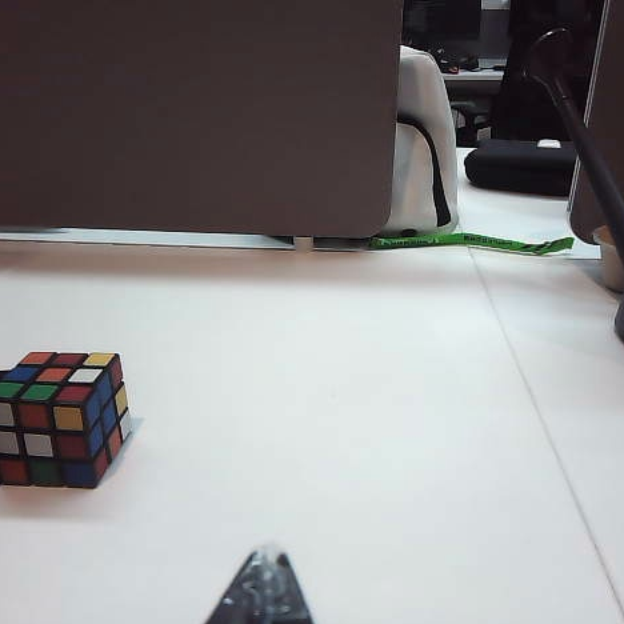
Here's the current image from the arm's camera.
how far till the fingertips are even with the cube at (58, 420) 19.1 centimetres.
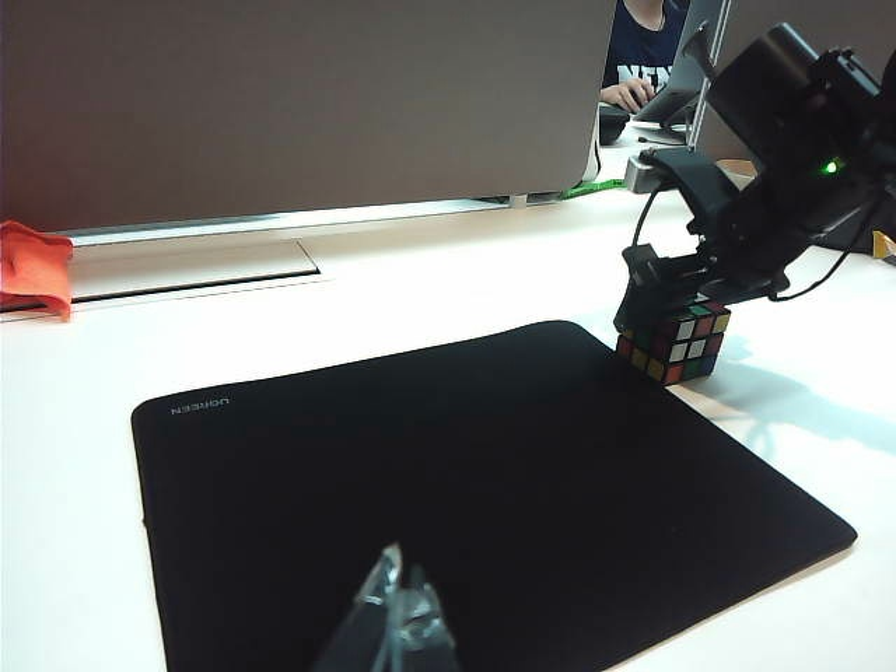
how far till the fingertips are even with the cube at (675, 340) 35.2 centimetres.
